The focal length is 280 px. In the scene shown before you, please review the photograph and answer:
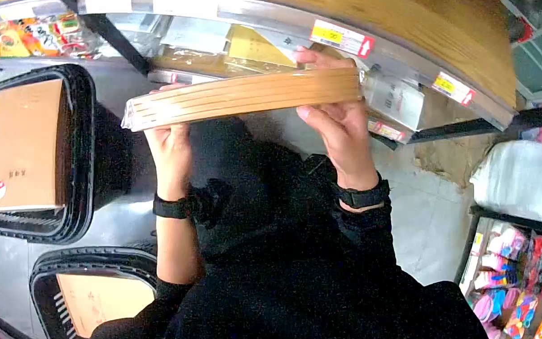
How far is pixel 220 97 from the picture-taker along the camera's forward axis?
20.8cm

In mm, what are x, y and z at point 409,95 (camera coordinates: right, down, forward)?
(468, -249, 824)

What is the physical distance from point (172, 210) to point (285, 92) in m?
0.208

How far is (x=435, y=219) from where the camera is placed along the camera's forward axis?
109.5 centimetres

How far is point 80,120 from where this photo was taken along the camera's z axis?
44.8 cm

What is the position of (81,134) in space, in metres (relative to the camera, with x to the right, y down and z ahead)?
(-0.367, -0.075, 0.451)

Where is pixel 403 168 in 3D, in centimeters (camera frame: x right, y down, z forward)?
(52.5, -1.0, 100.4)

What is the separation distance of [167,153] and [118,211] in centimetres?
74.8

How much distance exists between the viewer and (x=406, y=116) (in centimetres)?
82.9

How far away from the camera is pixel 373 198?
316mm

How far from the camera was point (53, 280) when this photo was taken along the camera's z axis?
0.480 m

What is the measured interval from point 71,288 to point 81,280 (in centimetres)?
4.6

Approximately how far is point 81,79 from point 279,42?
49.1 cm

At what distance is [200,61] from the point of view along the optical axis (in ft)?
2.533

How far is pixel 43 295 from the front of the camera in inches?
18.34

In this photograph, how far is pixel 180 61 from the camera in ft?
2.500
